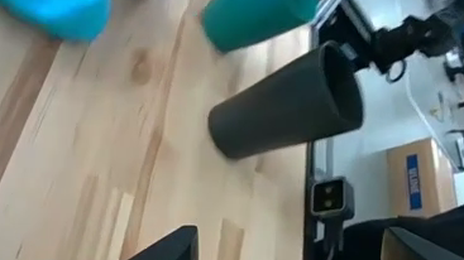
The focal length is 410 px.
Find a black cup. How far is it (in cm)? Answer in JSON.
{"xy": [301, 107], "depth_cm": 32.9}
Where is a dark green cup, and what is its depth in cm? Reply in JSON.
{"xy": [264, 3], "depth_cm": 37.3}
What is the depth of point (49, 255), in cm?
24.7
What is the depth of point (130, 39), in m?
0.343
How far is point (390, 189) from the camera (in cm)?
311.2
